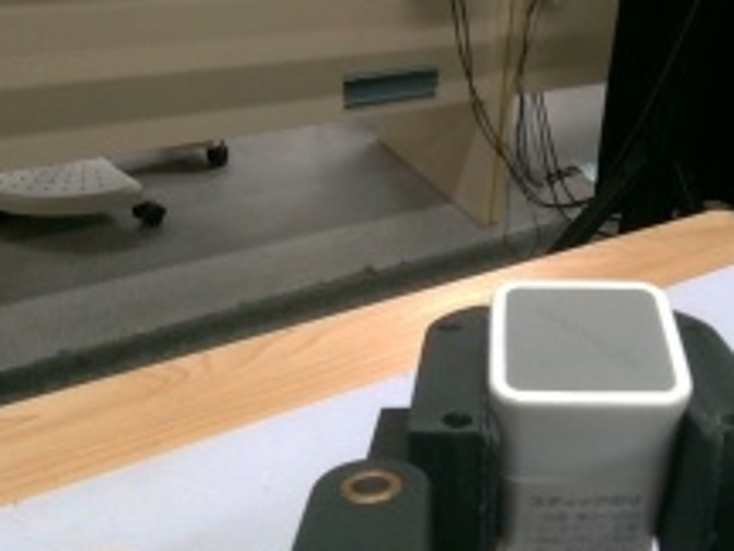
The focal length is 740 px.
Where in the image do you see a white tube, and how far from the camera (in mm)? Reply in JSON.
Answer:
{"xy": [575, 481], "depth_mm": 83}

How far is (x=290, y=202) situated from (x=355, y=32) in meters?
0.559

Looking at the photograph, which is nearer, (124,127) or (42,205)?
(124,127)

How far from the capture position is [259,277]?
1.598 m

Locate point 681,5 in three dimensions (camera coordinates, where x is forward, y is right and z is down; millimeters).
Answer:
(1284, 564, -487)

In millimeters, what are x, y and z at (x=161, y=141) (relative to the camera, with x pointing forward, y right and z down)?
(1387, -352, -233)

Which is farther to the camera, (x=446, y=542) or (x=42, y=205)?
(x=42, y=205)

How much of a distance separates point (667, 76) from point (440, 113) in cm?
62.3

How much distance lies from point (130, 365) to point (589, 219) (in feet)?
3.087

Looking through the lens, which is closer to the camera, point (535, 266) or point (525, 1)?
point (535, 266)

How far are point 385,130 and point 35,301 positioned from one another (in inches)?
41.17

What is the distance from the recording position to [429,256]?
1.667 metres

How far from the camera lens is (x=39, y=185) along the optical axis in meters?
1.694

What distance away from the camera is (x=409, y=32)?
4.769 feet

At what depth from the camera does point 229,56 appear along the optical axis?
135.2 cm

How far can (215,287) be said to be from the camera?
1.567m

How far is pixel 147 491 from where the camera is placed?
1.193 feet

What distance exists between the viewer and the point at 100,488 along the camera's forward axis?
0.366 meters
